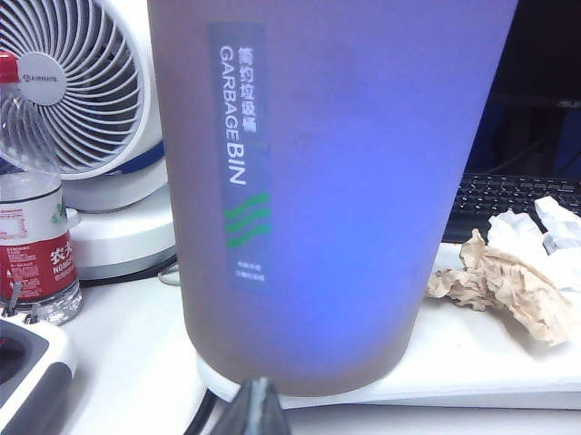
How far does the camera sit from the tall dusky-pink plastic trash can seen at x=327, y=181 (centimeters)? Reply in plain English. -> The camera is separated from the tall dusky-pink plastic trash can seen at x=327, y=181 by 17.8 centimeters.
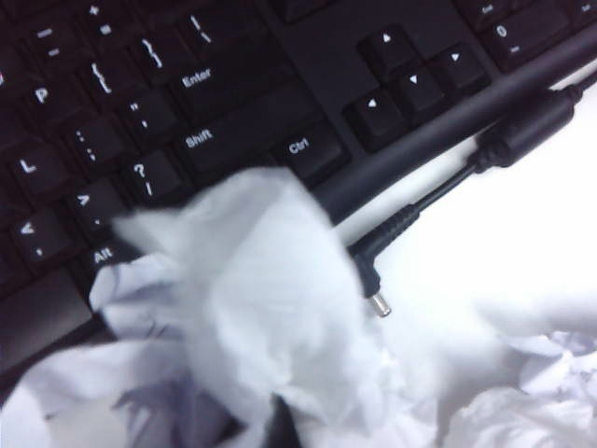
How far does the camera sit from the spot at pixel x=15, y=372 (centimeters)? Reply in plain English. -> The camera is separated from the spot at pixel x=15, y=372 by 11.6 centimeters.
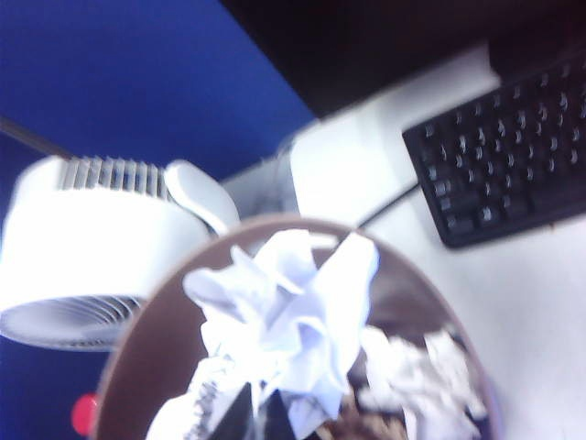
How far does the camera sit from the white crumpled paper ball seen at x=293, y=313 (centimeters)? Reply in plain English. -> The camera is separated from the white crumpled paper ball seen at x=293, y=313 by 11.5 centimeters.
